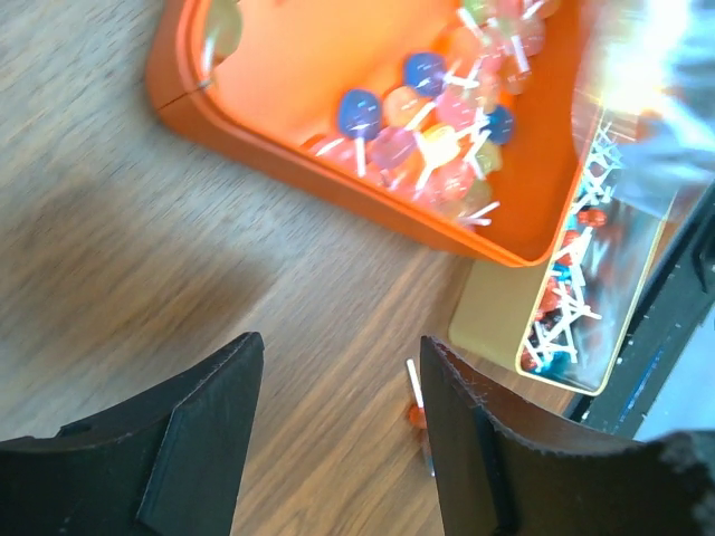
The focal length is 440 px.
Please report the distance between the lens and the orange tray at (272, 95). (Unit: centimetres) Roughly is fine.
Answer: 18
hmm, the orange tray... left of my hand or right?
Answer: left
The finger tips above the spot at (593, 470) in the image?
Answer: yes
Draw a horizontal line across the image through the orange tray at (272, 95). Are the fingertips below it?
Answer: yes
